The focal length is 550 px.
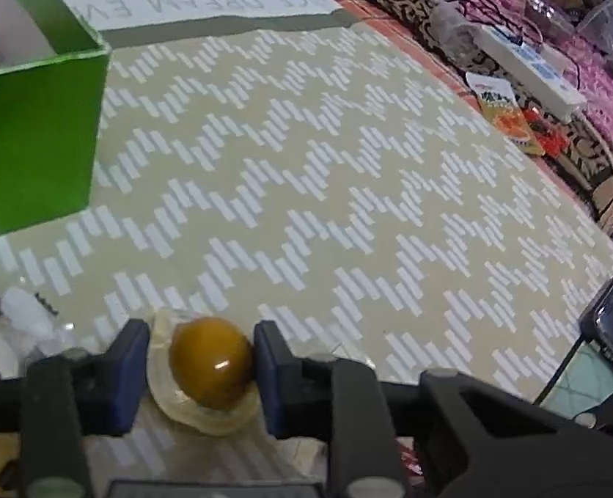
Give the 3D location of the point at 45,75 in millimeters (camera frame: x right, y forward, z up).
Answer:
(-72, 134, 48)

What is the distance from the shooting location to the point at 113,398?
92mm

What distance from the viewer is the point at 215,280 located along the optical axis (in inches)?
7.68

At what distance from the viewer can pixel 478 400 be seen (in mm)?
91

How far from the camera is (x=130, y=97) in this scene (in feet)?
0.808

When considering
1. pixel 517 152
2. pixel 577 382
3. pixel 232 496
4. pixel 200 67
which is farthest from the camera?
pixel 517 152

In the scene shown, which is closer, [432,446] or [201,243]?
[432,446]

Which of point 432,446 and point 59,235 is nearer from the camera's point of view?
point 432,446

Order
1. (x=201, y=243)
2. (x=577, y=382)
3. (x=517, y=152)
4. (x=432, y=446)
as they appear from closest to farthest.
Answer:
1. (x=432, y=446)
2. (x=201, y=243)
3. (x=577, y=382)
4. (x=517, y=152)

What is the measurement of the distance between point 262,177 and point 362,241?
53 mm

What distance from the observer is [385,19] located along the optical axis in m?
0.657

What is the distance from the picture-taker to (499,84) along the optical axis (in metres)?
0.626

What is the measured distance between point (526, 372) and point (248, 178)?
0.150 metres

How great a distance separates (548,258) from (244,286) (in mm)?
180

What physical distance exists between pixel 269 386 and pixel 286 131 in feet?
0.606

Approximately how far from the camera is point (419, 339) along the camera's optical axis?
0.212 meters

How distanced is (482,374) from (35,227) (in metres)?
0.183

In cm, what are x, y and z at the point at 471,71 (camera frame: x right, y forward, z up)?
(22.2, 66.8, 22.5)

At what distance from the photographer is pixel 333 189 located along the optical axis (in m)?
0.254

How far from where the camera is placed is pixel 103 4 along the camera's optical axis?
0.297 m

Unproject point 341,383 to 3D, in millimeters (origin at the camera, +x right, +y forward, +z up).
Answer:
(7, 95, -24)

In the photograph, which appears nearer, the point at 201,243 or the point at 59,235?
the point at 59,235

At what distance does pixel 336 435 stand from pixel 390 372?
0.403 ft
